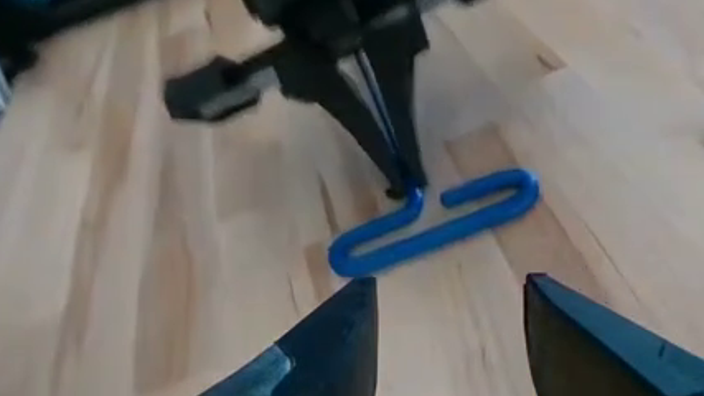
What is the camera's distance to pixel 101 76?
18.62 inches

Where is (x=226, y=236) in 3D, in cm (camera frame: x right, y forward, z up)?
(-6.7, 29.6, -2.1)

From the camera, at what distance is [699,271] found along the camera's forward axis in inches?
7.70

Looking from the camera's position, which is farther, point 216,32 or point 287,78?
point 216,32

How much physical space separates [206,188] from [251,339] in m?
0.12

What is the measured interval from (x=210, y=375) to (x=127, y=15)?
0.43 m

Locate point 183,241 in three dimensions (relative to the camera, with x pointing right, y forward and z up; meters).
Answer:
(-0.092, 0.304, -0.024)

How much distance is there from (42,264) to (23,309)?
0.03 meters

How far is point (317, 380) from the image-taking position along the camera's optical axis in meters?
0.07

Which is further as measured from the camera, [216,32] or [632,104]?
[216,32]

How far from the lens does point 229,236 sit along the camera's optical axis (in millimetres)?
295

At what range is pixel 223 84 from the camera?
27.0 centimetres

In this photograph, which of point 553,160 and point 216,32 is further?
point 216,32

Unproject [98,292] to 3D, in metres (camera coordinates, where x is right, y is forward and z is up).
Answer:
(-0.135, 0.299, -0.051)

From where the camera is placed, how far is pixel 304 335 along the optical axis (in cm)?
7.8

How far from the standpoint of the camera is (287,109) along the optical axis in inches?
13.99

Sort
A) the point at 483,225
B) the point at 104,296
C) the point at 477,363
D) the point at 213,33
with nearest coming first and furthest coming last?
1. the point at 477,363
2. the point at 483,225
3. the point at 104,296
4. the point at 213,33

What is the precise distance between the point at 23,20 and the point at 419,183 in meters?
0.48

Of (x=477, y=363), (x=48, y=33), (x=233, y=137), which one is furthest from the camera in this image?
(x=48, y=33)

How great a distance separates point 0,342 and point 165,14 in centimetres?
33.7

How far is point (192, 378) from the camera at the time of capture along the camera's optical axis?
0.24m

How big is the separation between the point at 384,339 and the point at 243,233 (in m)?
0.11

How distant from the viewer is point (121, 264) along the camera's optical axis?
0.31 metres
